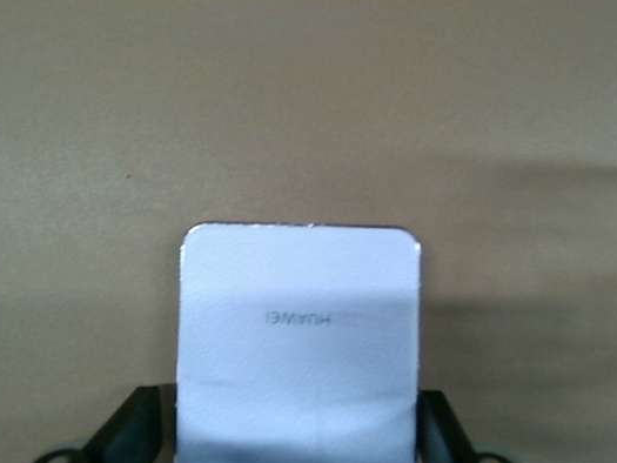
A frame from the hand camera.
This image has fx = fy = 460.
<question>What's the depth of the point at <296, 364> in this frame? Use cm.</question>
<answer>13.9 cm.</answer>
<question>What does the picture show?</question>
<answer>A white rounded rectangular object with upside-down HUAWEI lettering sits between black gripper fingers against a plain tan surface.</answer>
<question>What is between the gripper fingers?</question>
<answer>A white rounded rectangular object</answer>
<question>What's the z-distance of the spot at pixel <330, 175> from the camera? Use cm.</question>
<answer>16.0 cm.</answer>
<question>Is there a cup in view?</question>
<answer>No, there is no cup in view.</answer>
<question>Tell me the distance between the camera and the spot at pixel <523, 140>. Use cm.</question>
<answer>16.3 cm.</answer>
